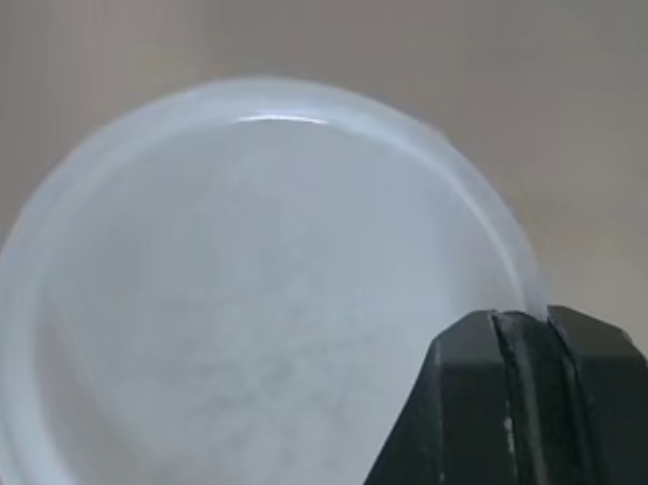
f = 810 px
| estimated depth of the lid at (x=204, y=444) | 4.0 inches |
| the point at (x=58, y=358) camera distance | 4.0 inches |
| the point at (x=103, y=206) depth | 4.0 inches |
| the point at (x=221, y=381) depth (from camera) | 4.1 inches |
